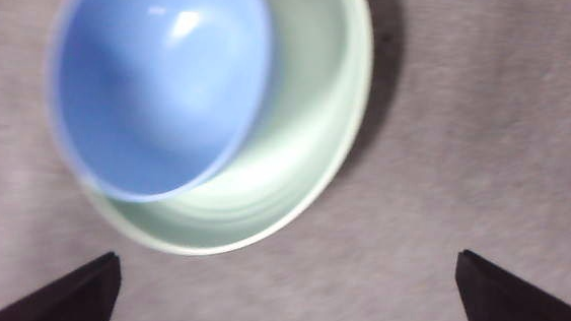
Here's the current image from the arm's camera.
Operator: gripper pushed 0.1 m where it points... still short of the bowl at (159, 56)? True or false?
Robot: true
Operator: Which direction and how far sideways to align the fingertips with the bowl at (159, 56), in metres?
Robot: left 0.08 m
